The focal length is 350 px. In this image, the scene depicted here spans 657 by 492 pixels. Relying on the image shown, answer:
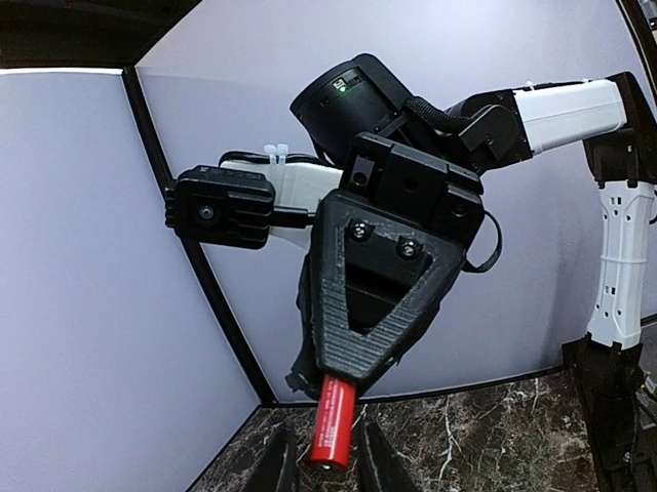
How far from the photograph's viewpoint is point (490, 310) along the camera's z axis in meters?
0.599

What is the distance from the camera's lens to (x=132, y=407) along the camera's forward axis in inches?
22.53

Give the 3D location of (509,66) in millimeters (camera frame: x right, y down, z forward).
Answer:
(307, -294, 461)

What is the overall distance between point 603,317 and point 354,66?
0.387m

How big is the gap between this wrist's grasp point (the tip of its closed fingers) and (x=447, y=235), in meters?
0.098

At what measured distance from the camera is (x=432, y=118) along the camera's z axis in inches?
8.64

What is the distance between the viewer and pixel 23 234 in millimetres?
472

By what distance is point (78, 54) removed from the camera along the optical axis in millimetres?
1532

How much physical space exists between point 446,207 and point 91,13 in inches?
95.57

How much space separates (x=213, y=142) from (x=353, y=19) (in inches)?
15.34

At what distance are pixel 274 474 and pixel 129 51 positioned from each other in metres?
2.525

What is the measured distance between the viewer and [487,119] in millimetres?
208

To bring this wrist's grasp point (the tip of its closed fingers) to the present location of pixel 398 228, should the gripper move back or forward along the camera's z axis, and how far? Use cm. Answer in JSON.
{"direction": "forward", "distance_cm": 5.5}

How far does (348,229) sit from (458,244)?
4.9 centimetres

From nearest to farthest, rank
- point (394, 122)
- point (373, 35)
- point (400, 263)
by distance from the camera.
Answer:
point (400, 263)
point (394, 122)
point (373, 35)

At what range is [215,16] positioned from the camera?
62.6 centimetres

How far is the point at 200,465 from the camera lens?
64.1 cm

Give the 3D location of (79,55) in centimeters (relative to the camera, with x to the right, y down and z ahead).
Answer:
(-143.6, -114.6, 154.1)

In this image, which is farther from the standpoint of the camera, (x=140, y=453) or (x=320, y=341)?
(x=140, y=453)

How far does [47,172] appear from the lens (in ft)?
1.755

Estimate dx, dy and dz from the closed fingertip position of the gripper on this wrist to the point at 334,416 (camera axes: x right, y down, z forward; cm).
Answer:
(0.1, -0.9, -0.5)

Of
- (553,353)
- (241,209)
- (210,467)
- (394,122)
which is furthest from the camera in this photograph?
(210,467)

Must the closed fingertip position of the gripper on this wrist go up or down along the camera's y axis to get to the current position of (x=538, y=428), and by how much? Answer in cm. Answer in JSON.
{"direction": "down", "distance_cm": 21.8}

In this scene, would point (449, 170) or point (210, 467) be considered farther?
point (210, 467)

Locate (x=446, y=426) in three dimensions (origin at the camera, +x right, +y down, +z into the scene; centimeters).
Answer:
(21.3, 30.3, 51.7)

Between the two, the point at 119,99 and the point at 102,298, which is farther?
the point at 119,99

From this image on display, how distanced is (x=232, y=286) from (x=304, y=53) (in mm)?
546
